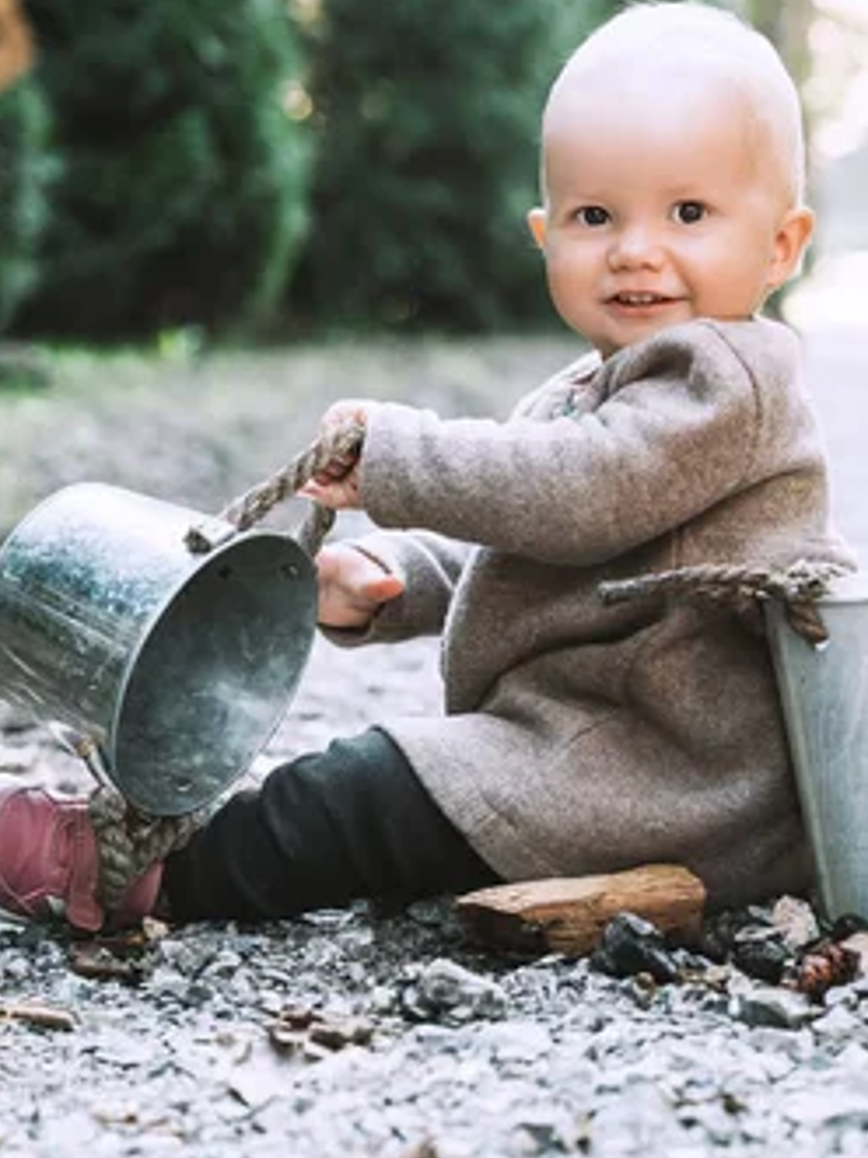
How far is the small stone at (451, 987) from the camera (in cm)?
214.1
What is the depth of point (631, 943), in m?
2.234
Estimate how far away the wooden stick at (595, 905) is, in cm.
229.7
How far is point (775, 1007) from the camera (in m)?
2.064
